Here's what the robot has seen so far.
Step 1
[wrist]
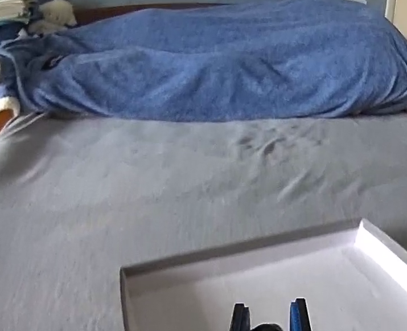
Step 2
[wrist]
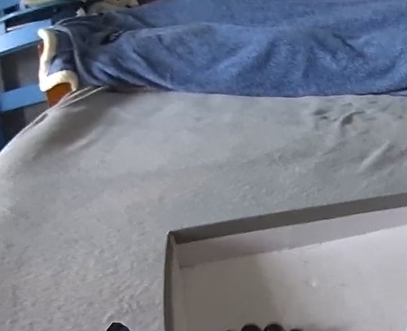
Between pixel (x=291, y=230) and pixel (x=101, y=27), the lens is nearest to pixel (x=291, y=230).
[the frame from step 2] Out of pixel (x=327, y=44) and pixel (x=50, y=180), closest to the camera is pixel (x=50, y=180).
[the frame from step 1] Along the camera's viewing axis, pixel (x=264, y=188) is 563 millimeters out.
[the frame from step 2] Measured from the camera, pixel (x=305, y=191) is 391 millimeters away.
